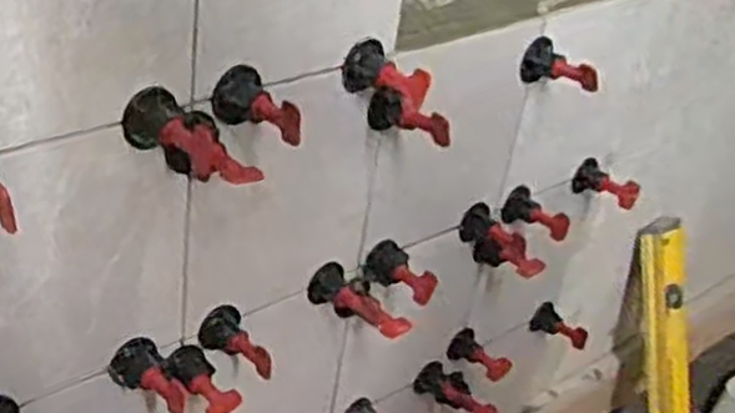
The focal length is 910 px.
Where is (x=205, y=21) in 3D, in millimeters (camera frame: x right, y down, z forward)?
(-81, -90, 454)

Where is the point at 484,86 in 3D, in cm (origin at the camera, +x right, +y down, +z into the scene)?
(7.7, -8.1, 67.1)

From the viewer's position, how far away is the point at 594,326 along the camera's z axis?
1062 mm

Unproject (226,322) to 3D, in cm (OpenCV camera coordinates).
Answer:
(-8.8, 7.1, 55.3)

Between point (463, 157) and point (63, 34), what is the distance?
0.357m

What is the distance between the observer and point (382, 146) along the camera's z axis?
23.73 inches

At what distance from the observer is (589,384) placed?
111.1 cm

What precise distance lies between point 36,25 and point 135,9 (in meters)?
0.050

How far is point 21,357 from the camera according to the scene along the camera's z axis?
1.478 feet

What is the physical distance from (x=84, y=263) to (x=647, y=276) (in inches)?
28.89

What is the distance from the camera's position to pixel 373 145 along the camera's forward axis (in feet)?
1.959

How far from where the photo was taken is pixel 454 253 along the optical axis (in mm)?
751

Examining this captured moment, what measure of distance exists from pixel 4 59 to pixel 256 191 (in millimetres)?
185

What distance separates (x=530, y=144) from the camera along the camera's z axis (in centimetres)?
74.3

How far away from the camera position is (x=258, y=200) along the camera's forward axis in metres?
0.535

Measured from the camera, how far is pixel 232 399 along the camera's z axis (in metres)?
0.528

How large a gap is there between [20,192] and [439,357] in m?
0.463
